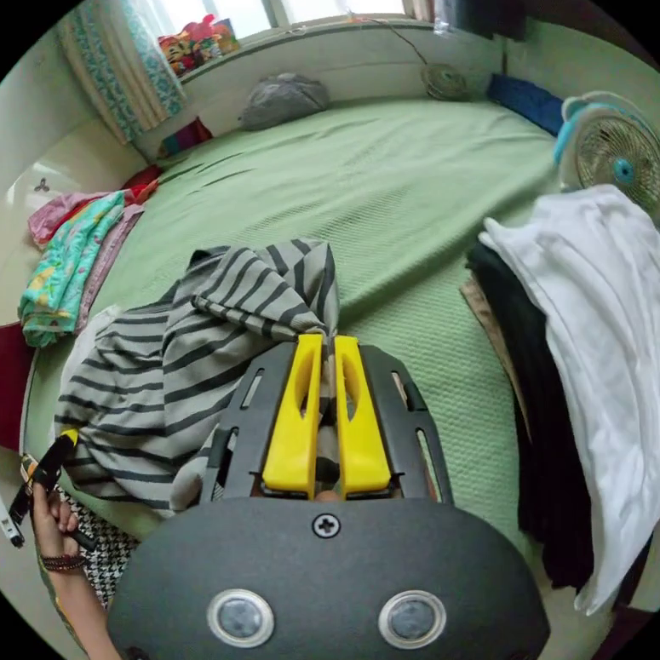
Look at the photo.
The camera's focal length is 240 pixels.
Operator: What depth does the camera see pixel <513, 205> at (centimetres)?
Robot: The depth is 29.2 centimetres.
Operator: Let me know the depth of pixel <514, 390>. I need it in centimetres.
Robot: 19.8 centimetres from the camera.
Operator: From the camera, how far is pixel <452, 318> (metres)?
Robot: Somewhere near 0.248 metres.
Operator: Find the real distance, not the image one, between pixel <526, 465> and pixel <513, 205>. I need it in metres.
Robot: About 0.380 metres, straight-line.
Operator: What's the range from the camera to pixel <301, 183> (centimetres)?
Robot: Roughly 46.1 centimetres.
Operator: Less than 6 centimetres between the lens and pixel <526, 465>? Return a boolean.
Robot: false
